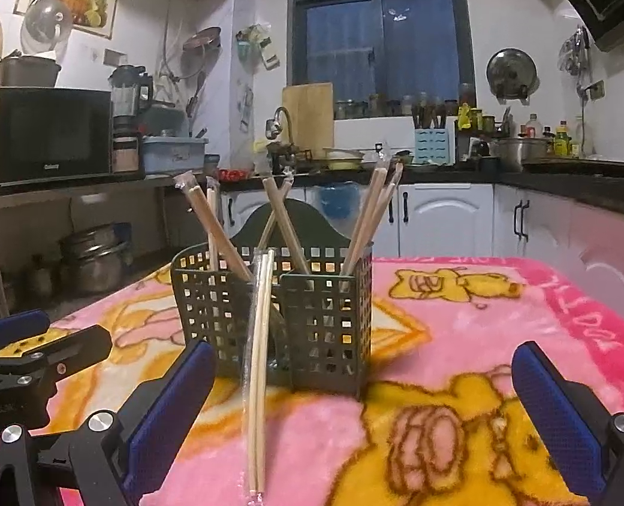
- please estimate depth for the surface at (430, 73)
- ~193.9 cm.
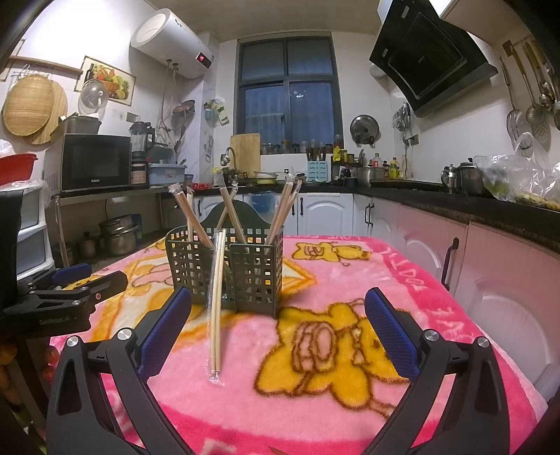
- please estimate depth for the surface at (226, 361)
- ~20.1 cm.
